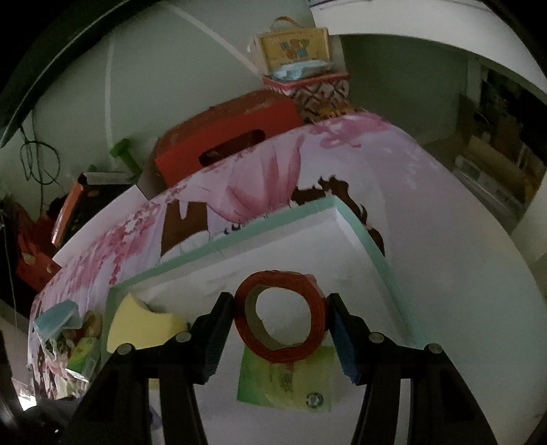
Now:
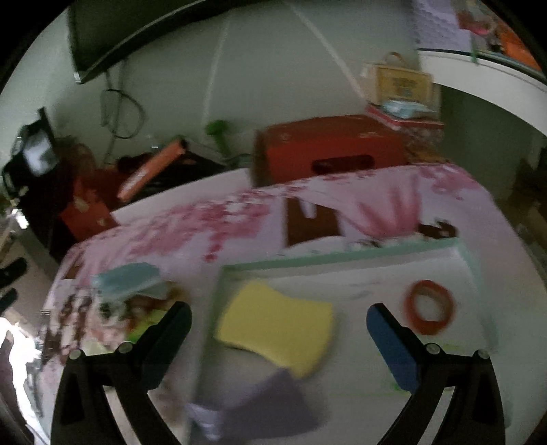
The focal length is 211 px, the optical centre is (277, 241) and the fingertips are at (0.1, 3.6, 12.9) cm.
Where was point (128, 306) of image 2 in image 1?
[63, 340]
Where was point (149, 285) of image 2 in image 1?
[67, 319]
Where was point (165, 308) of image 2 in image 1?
[89, 335]
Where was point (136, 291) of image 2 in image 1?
[60, 327]
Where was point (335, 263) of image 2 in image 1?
[193, 261]
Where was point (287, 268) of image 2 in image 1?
[157, 276]
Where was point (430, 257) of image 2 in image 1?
[298, 229]
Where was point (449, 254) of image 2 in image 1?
[321, 219]
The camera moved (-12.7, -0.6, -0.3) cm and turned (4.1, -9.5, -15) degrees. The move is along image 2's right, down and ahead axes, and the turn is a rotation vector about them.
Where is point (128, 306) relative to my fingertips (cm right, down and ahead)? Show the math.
In image 1: (63, 340)
Lens distortion: too large to triangulate
Depth by eye: about 20.2 cm
Right of the camera: about -18.1 cm
Down from the camera: about 7.9 cm
Offset = (right, down, depth) - fingertips = (-18.1, 7.9, 20.2) - (0.1, 3.6, 12.9) = (-18.2, 4.3, 7.3) cm
Between the fingers? no
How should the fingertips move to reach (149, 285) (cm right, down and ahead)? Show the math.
In image 1: (67, 319)
Lens distortion: too large to triangulate
Depth by eye: about 20.4 cm
Right of the camera: about -14.5 cm
Down from the camera: about 5.0 cm
Offset = (right, down, depth) - fingertips = (-14.5, 5.0, 20.4) - (0.1, 3.6, 12.9) = (-14.6, 1.4, 7.5) cm
Between the fingers? no
